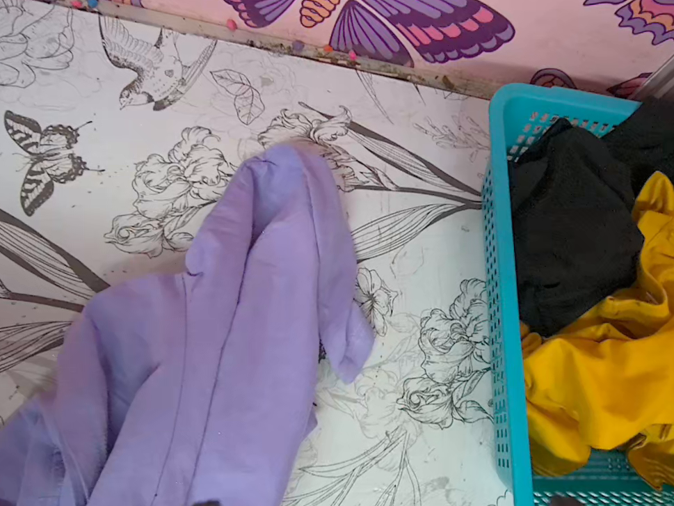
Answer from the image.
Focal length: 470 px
> which one closer to camera, the surface at (277, 369) or the surface at (423, 122)?
The surface at (277, 369)
> which one closer to camera, the surface at (465, 206) or the surface at (582, 296)?
The surface at (582, 296)
> Camera-to-surface at (505, 1) range?
Roughly 46.5 cm
> What depth does the camera see the surface at (280, 186) at?
Roughly 42.5 cm
> How far would I have to move to get from the surface at (505, 1) to the surface at (277, 369) in a straight line?
Roughly 40.1 cm
> What's the depth to the surface at (611, 149)?
Roughly 43.2 cm
> Can you estimate how far the surface at (280, 186) is from the surface at (465, 206)?
Roughly 19.2 cm
